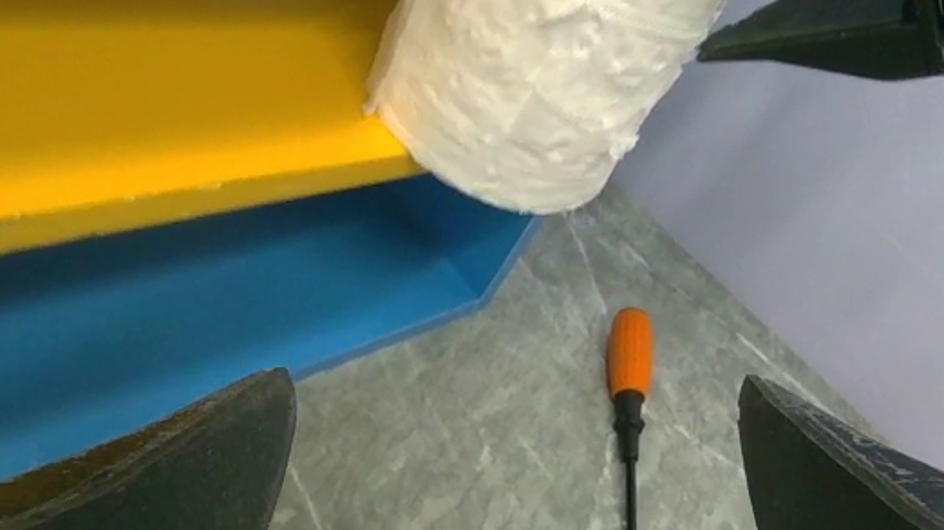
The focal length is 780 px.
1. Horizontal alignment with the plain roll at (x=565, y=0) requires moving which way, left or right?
right
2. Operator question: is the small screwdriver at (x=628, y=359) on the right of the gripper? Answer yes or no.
yes
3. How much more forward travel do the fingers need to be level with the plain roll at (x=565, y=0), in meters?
about 0.137 m
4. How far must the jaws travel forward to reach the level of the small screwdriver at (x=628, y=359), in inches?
about 7.4 in
